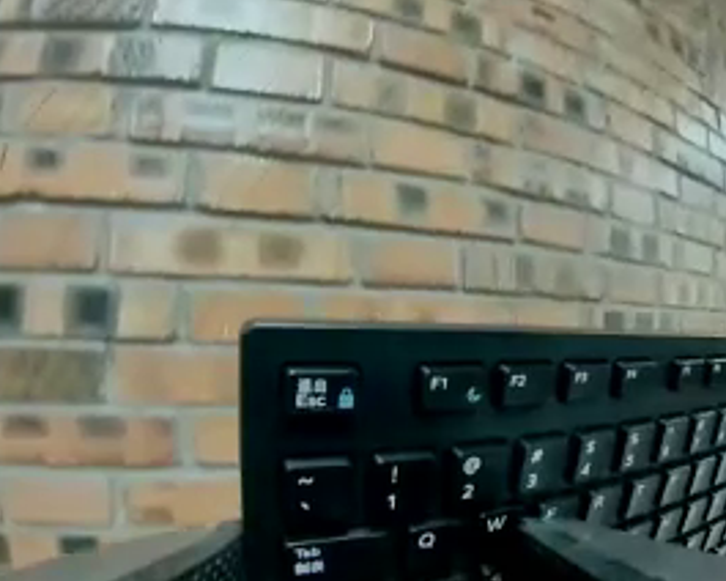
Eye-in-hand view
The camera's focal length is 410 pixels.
How far is point column 289, row 343 from me, looking through this camera? (in mm) Leave out the unit.
76
Point column 245, row 184 is how far from the camera? (in mm) Leave out the unit.
389
Is the gap between the camera and point column 541, row 272 smaller than 400 millimeters?
no
What's the depth of point column 519, row 160 in this frame? (in mm) Leave out the unit.
487
Tell me the distance from the viewpoint to point column 127, row 124. (in mm) Leave out the unit.
357
For this image, determine the depth of point column 447, row 47. (in mm) Leave out the unit.
462
camera to point column 280, row 110 distance pls
(in mm) Leave out the unit.
401
Please give distance of point column 519, row 160 from point column 280, row 110. (in mm) Leave out the unit.
288
